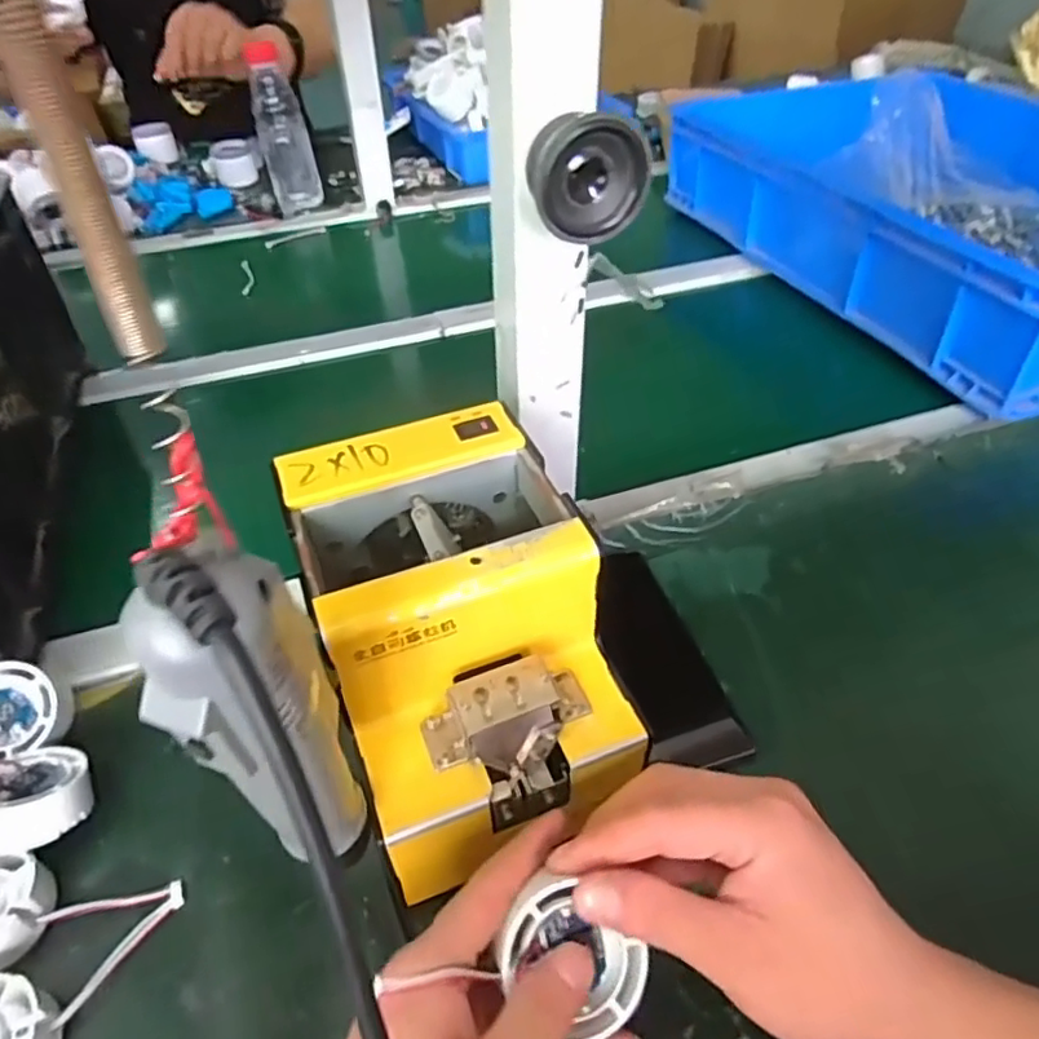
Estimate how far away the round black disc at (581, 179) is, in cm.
32.9
